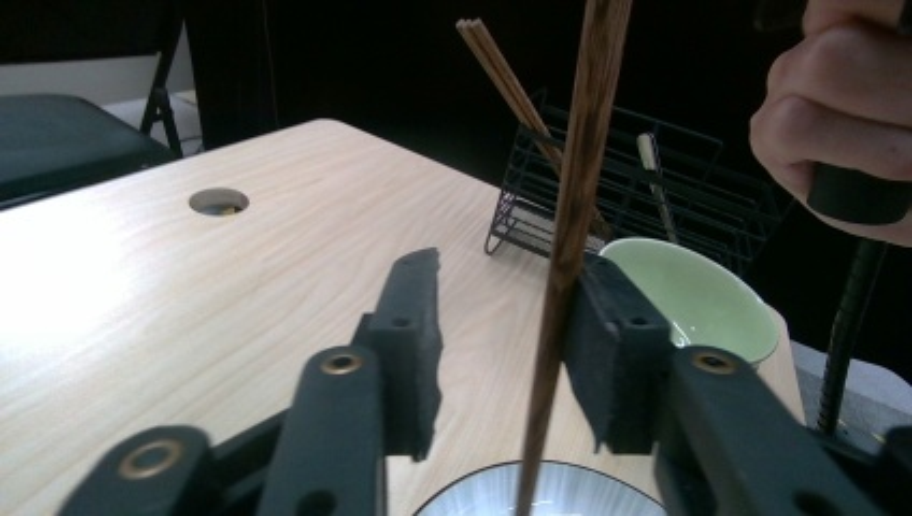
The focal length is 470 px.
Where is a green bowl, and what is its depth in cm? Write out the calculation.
Location: (713, 308)
Edges: (636, 239), (759, 362)
Span in the image = √((759 - 636)² + (362 - 239)²) = 174 px
Physical span ≈ 11.6 cm
Depth = focal length × physical span / span in the image = 470 × 11.6 / 174 = 31.3 cm
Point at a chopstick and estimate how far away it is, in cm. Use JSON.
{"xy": [474, 31], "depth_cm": 31.1}
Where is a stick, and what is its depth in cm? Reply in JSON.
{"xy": [581, 138], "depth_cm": 7.9}
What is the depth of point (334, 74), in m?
1.38
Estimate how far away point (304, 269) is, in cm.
37.4
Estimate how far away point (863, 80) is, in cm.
12.2
